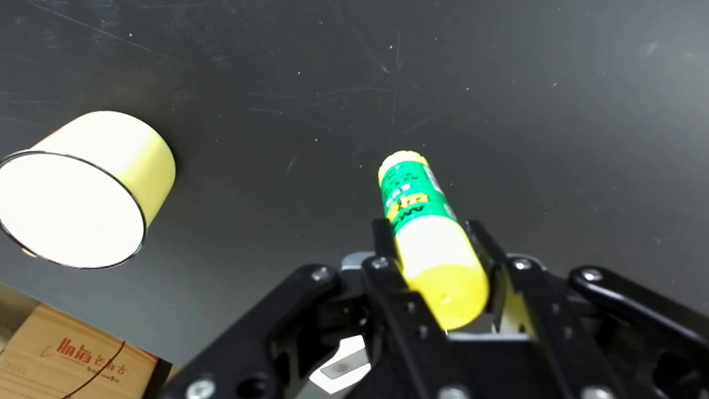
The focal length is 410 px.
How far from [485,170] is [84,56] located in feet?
1.08

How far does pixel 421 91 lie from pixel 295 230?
0.17 metres

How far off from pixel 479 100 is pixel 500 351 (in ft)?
0.88

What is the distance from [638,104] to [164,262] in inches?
17.78

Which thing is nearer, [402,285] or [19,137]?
[402,285]

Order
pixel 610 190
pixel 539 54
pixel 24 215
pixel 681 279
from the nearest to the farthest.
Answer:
pixel 24 215 < pixel 539 54 < pixel 610 190 < pixel 681 279

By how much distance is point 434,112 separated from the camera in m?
0.33

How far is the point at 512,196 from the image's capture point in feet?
1.24

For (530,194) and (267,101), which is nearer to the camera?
(267,101)

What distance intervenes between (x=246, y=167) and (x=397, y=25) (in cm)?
16.9

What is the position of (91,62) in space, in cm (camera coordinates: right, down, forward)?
(-19.5, -10.3, 30.0)

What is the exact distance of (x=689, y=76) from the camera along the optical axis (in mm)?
322

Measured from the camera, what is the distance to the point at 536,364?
0.09 m

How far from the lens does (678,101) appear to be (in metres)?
0.33

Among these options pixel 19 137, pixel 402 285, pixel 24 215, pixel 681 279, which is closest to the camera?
pixel 402 285

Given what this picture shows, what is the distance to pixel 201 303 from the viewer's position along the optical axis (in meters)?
0.44

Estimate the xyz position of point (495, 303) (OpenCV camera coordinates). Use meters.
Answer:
(0.047, 0.035, 0.138)

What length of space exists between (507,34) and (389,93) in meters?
0.10

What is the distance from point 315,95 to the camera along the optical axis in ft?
1.05

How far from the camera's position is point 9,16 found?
28.2cm

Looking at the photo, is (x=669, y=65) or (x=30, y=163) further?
(x=669, y=65)

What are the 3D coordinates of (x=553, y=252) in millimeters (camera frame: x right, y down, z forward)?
(202, 53, 418)

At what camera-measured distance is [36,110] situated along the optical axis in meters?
0.32
